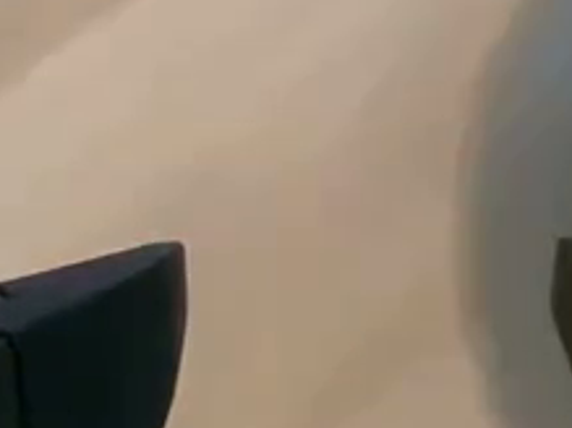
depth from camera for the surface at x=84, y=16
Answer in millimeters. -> I'd say 317 mm.
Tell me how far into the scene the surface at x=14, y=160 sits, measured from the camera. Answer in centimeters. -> It's roughly 31.1 cm from the lens.
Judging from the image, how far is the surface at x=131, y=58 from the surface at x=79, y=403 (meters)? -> About 0.260 m apart.
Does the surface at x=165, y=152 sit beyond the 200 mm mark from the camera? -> Yes.
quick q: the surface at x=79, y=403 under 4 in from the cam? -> Yes.
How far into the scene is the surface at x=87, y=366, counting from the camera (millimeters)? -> About 77 mm from the camera.
